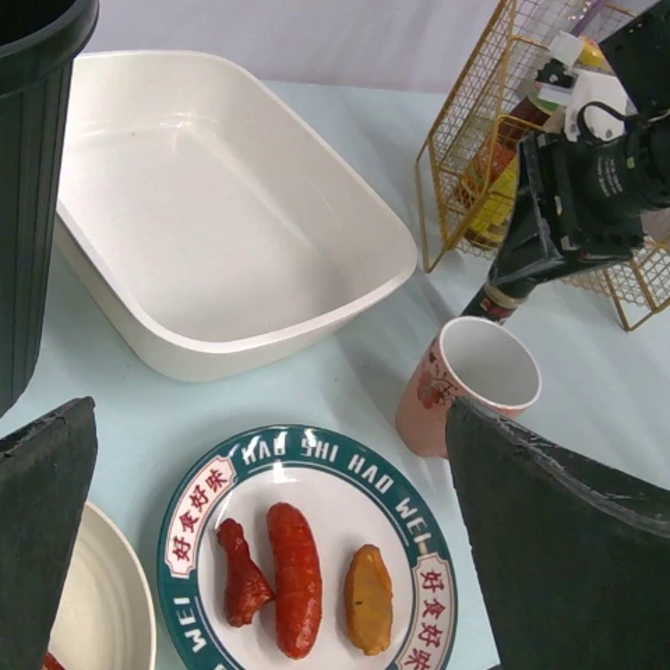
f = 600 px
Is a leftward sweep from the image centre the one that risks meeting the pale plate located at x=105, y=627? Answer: Yes
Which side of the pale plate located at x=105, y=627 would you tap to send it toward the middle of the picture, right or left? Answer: Left
